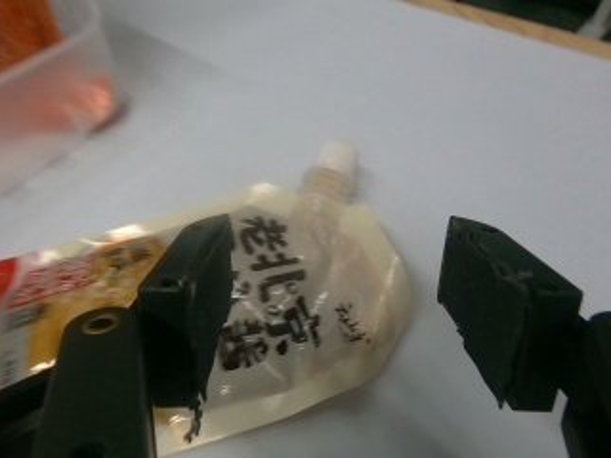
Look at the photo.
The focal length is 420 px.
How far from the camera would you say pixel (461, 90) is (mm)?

Looks like 221mm.

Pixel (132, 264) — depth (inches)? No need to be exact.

Estimated at 6in.

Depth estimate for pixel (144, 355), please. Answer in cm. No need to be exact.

Pixel (144, 355) sits about 6cm away.

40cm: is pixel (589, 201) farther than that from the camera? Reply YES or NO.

NO

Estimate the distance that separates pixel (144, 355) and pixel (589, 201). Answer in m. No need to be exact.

It's about 0.18m.

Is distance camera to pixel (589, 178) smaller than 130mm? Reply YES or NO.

NO

